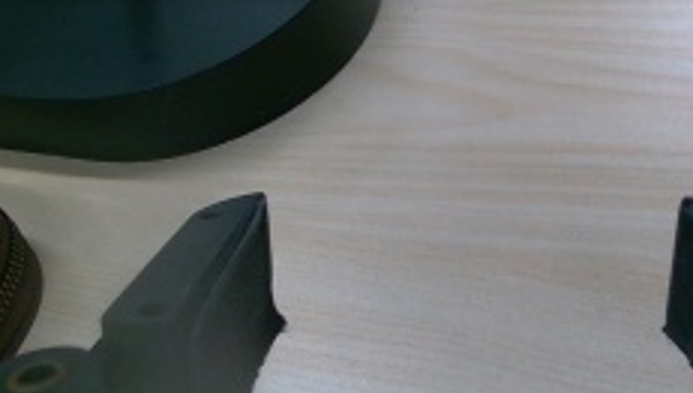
(1) which one closer to camera, the surface at column 517, row 352 or the surface at column 406, row 76?
Solution: the surface at column 517, row 352
(2) depth check: the surface at column 145, row 151 vs the surface at column 436, row 328, which is farther
Solution: the surface at column 145, row 151
(3) Is the surface at column 28, row 262 more remote from the camera than the surface at column 583, row 214? Answer yes or no.
Solution: yes
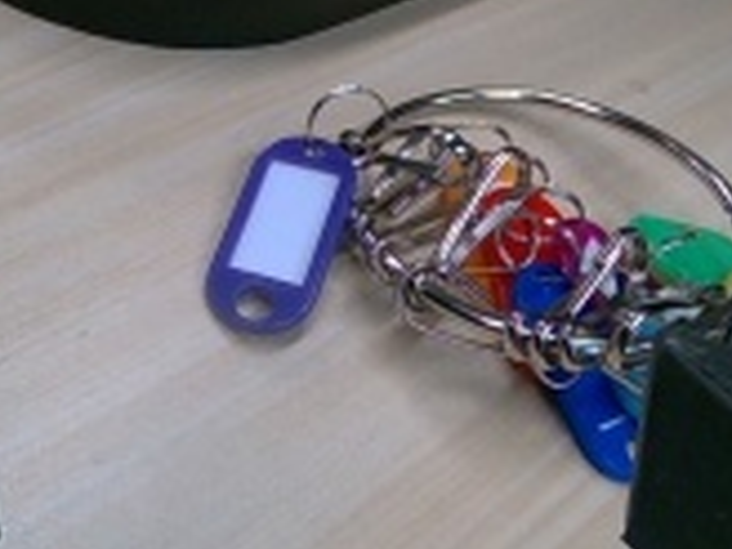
(4) which one closer to camera, the surface at column 600, row 15 or the surface at column 323, row 283?
Solution: the surface at column 323, row 283
(5) depth check: the key tags at pixel column 519, row 256 vs the surface at column 328, row 511, which is farther
Solution: the key tags at pixel column 519, row 256
(6) Is the surface at column 448, row 33 more remote from the camera than the surface at column 484, row 341? Answer yes or no.
Solution: yes
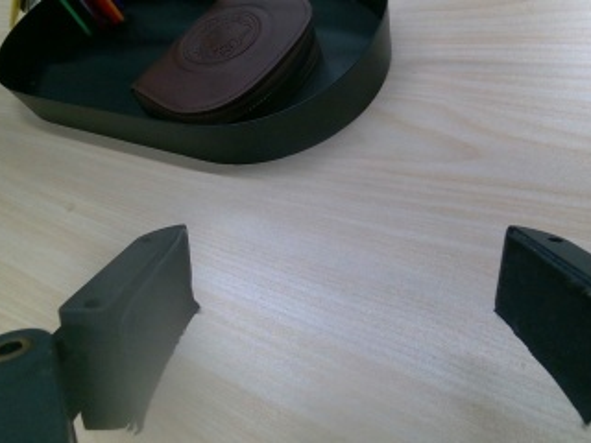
(7) which one closer to camera, the surface at column 281, row 98 or the surface at column 420, row 157?
Solution: the surface at column 420, row 157
(8) Is the tray at pixel column 222, row 143 more remote from the camera than the surface at column 250, row 303? Answer yes or no.
Solution: yes
